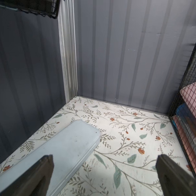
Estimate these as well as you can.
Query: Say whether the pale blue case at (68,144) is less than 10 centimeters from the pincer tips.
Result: No
